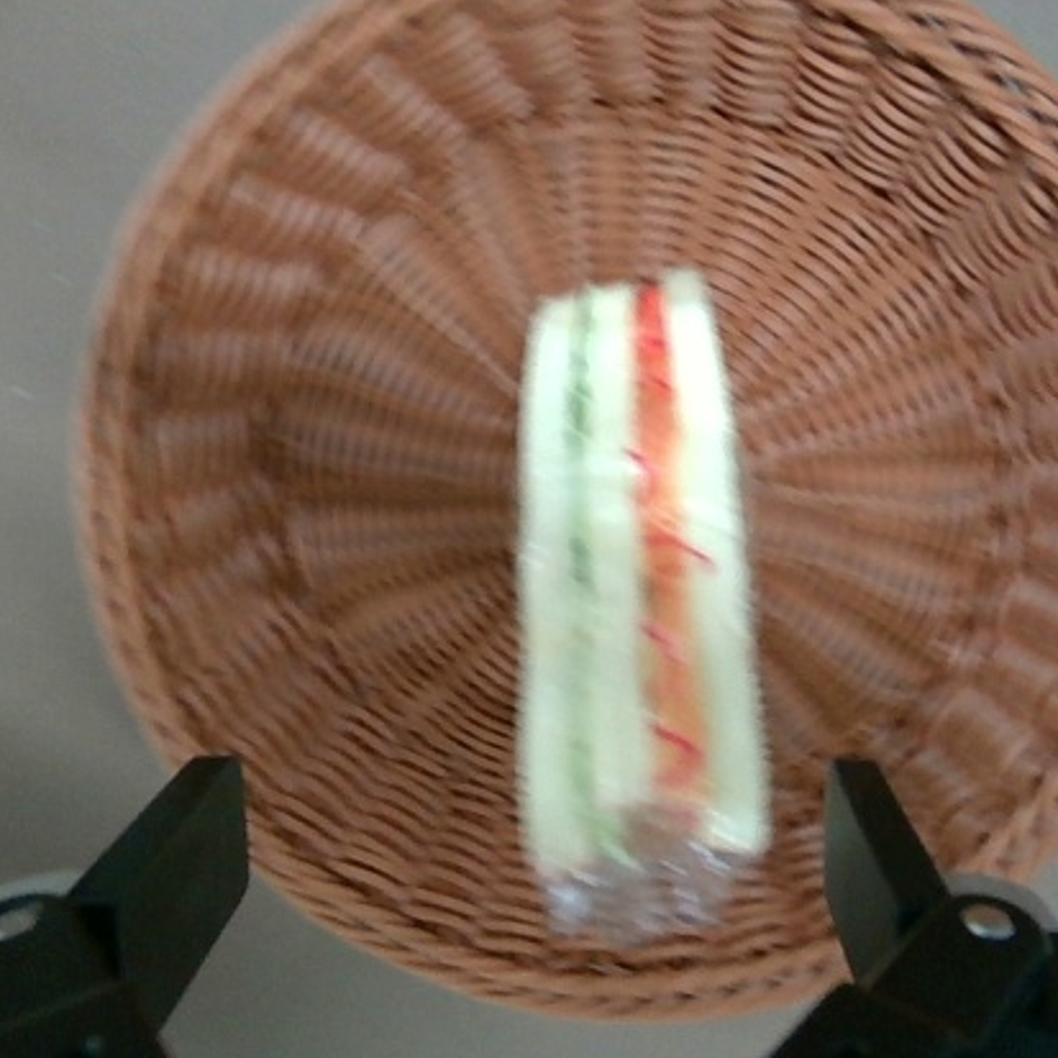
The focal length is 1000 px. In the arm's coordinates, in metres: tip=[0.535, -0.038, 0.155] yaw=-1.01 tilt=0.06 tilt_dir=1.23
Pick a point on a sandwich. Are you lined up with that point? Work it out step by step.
Sandwich: pixel (641, 595)
Going straight down, the gripper lands at: (565, 682)
Error right in the picture ≈ 0.016 m
Error up in the picture ≈ 0.015 m
Picture right, in the arm's axes = (cos(yaw), sin(yaw)) = (cos(-1.01), sin(-1.01)) = (0.532, -0.847)
Picture up, in the arm's axes = (-sin(yaw), cos(yaw)) = (0.847, 0.532)
Move = error right · picture right + error up · picture up = 0.016 · (0.532, -0.847) + 0.015 · (0.847, 0.532) = (0.021, -0.006) m
New position = tip + move = (0.535, -0.038) + (0.021, -0.006) = (0.556, -0.044) m
Distance to move = √(0.021² + (-0.006)²) = 0.022 m
Lined up (within 0.02 m)? 0.022 ≥ 0.02, so no
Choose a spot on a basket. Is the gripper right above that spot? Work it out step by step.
Basket: pixel (303, 341)
Going straight down, the gripper lands at: (565, 682)
Error right in the picture ≈ -0.085 m
Error up in the picture ≈ 0.071 m
Picture right, in the arm's axes = (cos(yaw), sin(yaw)) = (cos(-1.01), sin(-1.01)) = (0.532, -0.847)
Picture up, in the arm's axes = (-sin(yaw), cos(yaw)) = (0.847, 0.532)
Move = error right · picture right + error up · picture up = -0.085 · (0.532, -0.847) + 0.071 · (0.847, 0.532) = (0.015, 0.110) m
New position = tip + move = (0.535, -0.038) + (0.015, 0.110) = (0.550, 0.072) m
Distance to move = √(0.015² + 0.110²) = 0.111 m
Lined up (within 0.02 m)? 0.111 ≥ 0.02, so no
